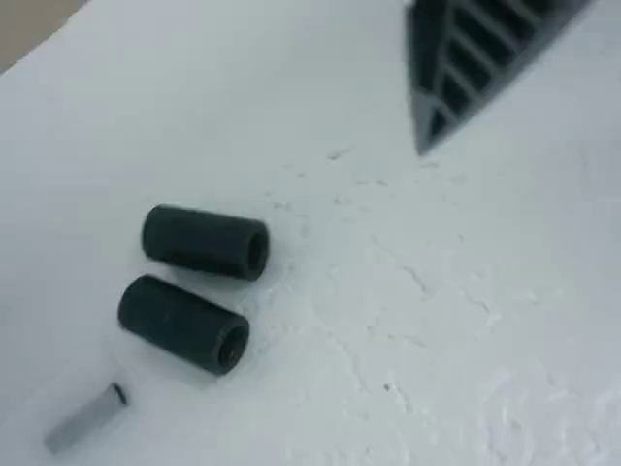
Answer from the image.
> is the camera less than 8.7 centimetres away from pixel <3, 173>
No.
